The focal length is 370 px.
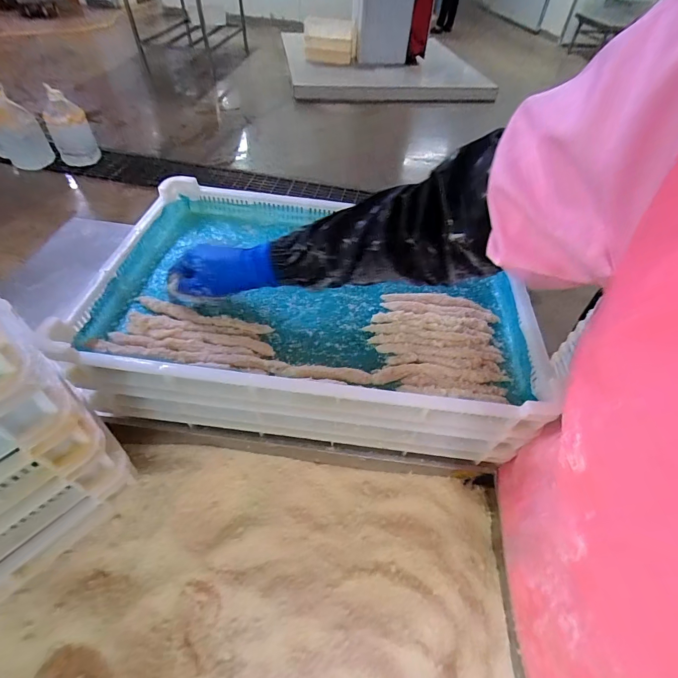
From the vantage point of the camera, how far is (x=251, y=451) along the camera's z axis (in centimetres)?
53.2

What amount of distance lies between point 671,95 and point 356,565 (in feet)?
1.719

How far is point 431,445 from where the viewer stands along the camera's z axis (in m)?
0.474

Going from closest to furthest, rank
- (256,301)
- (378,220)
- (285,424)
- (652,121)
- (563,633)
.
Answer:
(652,121) < (563,633) < (378,220) < (285,424) < (256,301)

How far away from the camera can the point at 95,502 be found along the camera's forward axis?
1.298 ft

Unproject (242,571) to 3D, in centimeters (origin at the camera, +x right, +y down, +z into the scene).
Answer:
(-12.3, 29.5, 46.7)

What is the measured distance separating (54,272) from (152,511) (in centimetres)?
60.9

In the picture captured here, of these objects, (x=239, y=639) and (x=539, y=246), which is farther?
(x=239, y=639)

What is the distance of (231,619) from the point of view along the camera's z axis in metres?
0.440

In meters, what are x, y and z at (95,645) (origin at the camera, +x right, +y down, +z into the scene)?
(-0.269, 0.338, 0.406)

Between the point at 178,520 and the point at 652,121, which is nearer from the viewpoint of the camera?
the point at 652,121

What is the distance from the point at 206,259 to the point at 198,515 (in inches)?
13.26

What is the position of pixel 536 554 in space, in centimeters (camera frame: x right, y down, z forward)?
(17.3, 18.9, 32.2)

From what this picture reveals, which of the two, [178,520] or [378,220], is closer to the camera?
[378,220]

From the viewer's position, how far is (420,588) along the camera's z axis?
44.4 cm

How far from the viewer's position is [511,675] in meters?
0.383

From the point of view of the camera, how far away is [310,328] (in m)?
0.503

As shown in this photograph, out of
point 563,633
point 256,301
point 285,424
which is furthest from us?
point 256,301

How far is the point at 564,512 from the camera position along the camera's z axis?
269 millimetres

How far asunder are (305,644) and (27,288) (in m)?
0.793

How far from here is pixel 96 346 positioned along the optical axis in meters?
0.454

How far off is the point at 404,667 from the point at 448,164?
20.64 inches

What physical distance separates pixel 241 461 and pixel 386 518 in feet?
0.711
